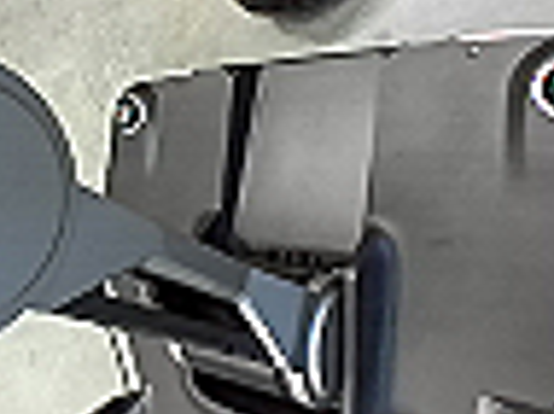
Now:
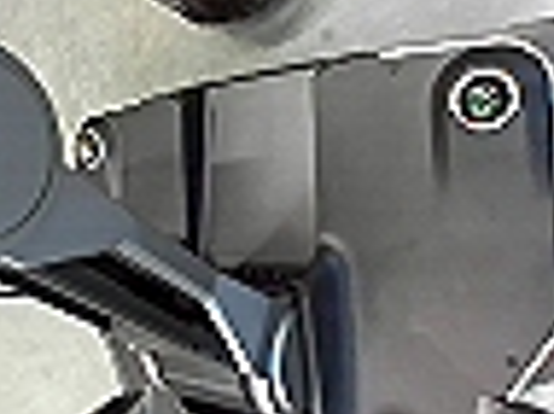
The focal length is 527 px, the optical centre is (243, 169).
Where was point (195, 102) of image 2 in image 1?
[247, 78]
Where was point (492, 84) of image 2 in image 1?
out of view
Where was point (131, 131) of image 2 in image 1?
[176, 99]
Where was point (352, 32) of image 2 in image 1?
[409, 35]
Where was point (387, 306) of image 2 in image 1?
[438, 297]
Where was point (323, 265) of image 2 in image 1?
[372, 247]
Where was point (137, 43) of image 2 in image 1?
[182, 29]
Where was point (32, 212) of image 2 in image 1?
moved
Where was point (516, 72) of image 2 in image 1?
out of view
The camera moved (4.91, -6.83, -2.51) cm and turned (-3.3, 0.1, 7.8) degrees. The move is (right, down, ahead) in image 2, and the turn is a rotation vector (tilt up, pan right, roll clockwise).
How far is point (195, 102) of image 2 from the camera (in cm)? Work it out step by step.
Match in image 1: (247, 78)
Lens distortion: small
Corrected for the turn = (247, 78) rotated by (3.3, -0.1, -7.8) degrees = (232, 47)
Parallax in y = 47 − 102 = -55 px
Pixels from centre = 47 − 169 = -122 px
Depth = (focal length × move down − pixels from centre × move ahead) ÷ parallax = (527 × (-6.83) − (-122) × (-2.51)) ÷ (-55) = (-3599.41 − 306.22) ÷ (-55) = -3905.63 ÷ (-55) = 71.0 cm
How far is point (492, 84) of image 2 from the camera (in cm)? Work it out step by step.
Match in image 1: out of view, so can't triangulate
Depth ≈ 44.6 cm
